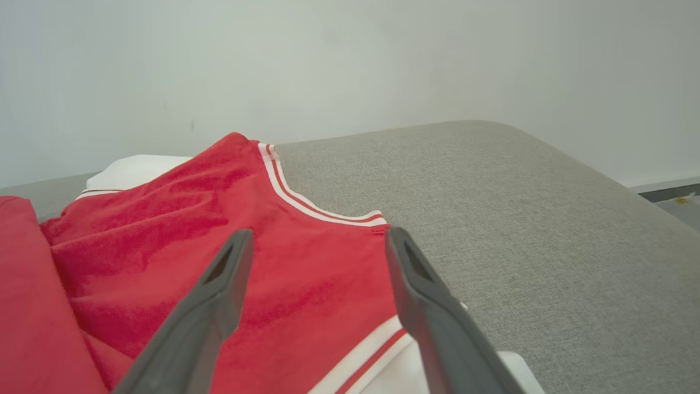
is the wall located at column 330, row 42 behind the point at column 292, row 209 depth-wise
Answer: yes
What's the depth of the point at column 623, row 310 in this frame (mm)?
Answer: roughly 187 millimetres
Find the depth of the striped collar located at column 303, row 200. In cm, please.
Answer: roughly 28.5 centimetres
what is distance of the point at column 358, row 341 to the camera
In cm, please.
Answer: roughly 16.9 centimetres
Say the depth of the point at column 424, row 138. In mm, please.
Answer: roughly 423 millimetres
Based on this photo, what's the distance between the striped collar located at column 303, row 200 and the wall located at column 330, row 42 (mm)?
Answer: roughly 370 millimetres
